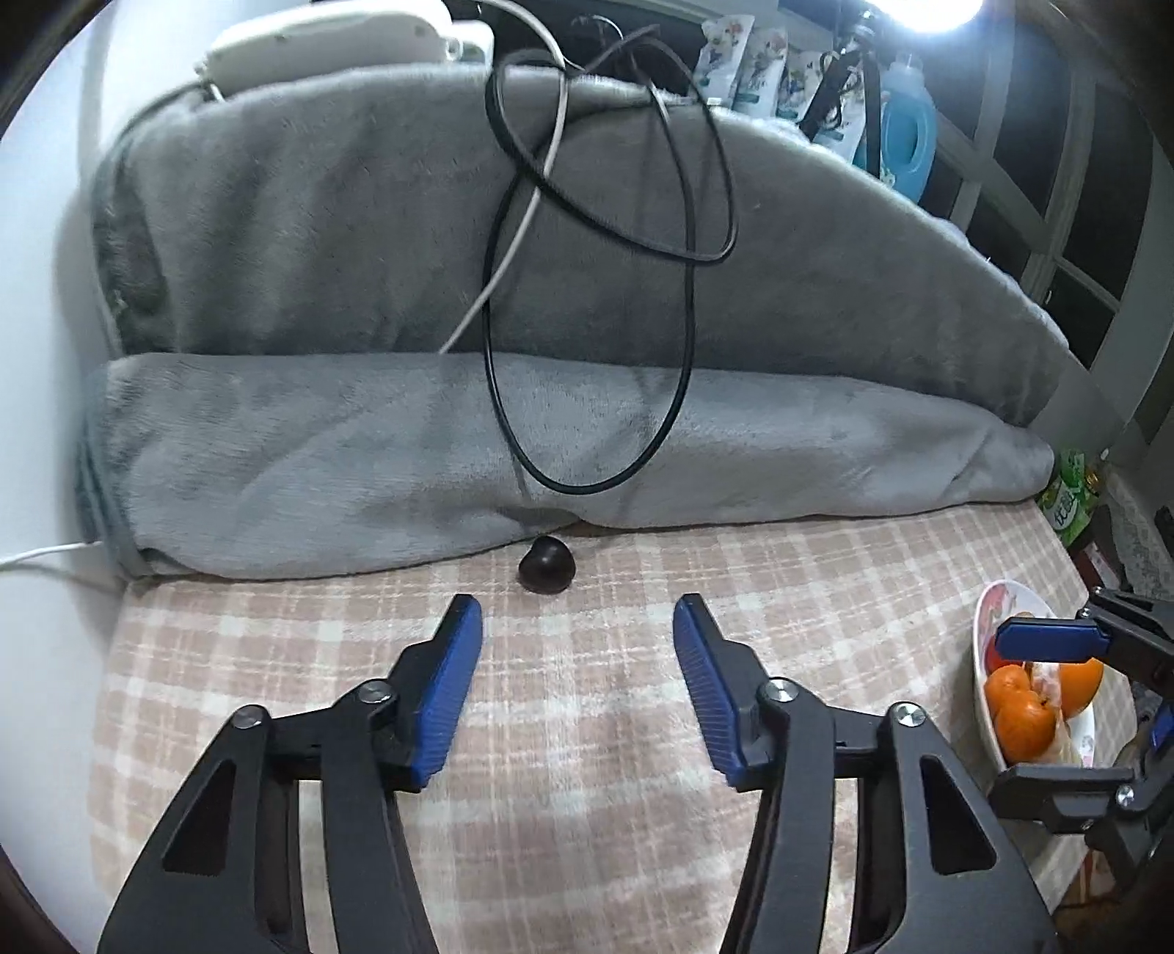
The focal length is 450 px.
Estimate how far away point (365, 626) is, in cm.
16.6
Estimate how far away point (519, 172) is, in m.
0.14
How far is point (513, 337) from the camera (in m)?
0.20
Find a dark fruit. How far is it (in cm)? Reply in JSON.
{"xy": [548, 568], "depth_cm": 18.9}
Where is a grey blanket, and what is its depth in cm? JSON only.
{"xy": [315, 465], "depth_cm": 16.9}
